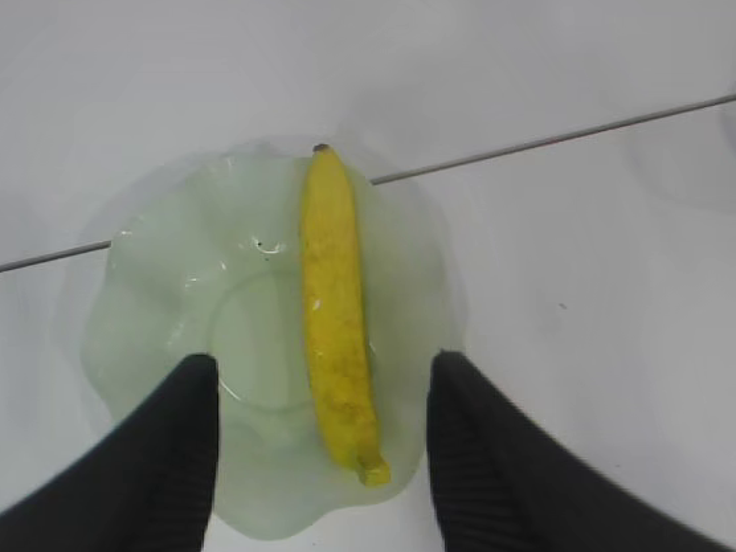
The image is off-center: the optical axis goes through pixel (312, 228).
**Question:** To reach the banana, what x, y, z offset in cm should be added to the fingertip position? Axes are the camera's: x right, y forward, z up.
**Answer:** (1.3, 27.1, -2.2)

